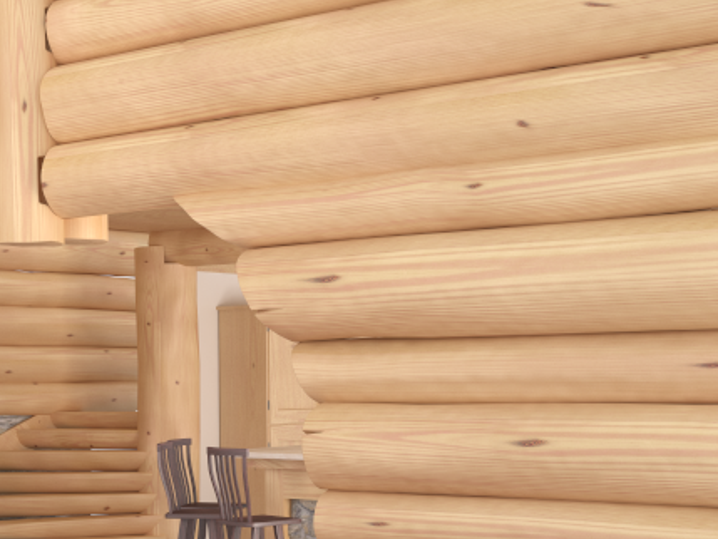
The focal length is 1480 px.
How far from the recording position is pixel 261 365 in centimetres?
1327

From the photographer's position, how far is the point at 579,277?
6.66 m

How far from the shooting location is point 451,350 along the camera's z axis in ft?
23.8

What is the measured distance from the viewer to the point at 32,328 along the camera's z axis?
1337 cm

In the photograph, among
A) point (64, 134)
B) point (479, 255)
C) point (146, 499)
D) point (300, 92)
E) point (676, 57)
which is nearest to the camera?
point (676, 57)

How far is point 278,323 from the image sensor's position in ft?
25.5

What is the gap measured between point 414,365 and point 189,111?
207cm

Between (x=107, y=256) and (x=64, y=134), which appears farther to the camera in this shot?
(x=107, y=256)

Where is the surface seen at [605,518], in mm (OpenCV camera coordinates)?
(1100, 1111, 6623)

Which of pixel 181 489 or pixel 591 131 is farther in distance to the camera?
pixel 181 489

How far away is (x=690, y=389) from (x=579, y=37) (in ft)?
5.46

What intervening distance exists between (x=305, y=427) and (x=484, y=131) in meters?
1.77

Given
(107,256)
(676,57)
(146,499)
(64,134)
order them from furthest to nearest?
(107,256) → (146,499) → (64,134) → (676,57)

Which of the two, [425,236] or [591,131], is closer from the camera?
[591,131]

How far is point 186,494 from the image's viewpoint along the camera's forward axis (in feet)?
34.4

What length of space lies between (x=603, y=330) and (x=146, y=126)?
10.4ft

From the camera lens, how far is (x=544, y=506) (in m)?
6.84

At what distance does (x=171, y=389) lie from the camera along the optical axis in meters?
12.9

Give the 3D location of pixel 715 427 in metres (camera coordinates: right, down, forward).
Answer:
(1.51, 0.67, 6.32)

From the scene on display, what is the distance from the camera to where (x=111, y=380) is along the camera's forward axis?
46.7ft

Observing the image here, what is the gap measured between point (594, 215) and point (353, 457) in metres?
1.71

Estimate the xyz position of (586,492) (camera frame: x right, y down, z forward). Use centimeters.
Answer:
(103, 101, 671)

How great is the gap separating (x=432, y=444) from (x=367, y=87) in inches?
73.3
